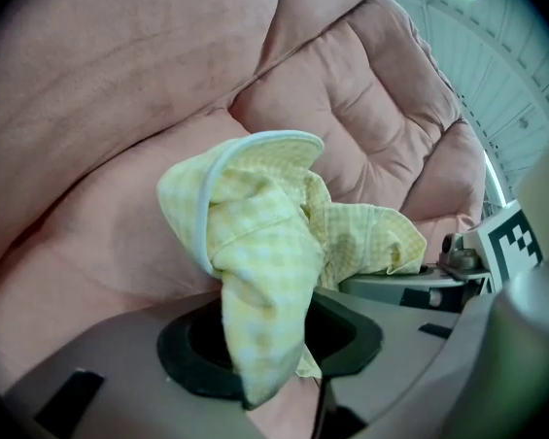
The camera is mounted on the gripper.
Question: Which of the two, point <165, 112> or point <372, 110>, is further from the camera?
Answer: Point <372, 110> is the more distant one.

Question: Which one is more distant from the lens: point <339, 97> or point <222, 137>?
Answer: I think point <339, 97>.

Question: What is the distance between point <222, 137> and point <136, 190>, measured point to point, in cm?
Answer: Estimated: 9.1 cm.

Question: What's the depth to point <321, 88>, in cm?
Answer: Point <321, 88> sits about 16.4 cm away.

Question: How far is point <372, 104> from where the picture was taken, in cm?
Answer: The camera is 18.8 cm from point <372, 104>.

